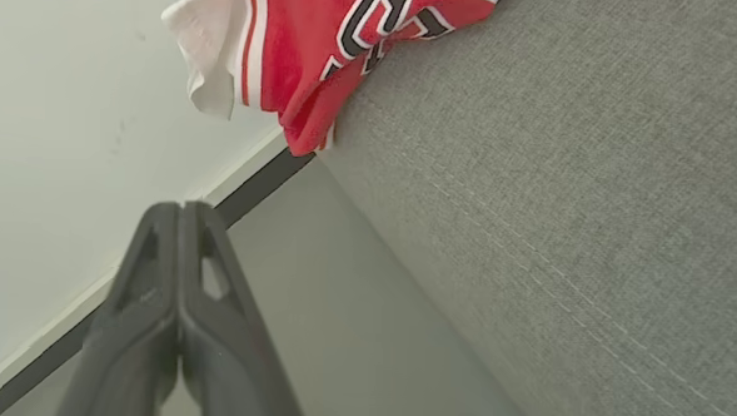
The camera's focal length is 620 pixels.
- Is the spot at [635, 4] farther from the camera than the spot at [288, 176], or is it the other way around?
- The spot at [288, 176]
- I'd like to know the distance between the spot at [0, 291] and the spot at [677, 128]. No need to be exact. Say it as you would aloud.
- Thirty inches
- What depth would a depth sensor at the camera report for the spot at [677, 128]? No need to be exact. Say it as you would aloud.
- Eight inches
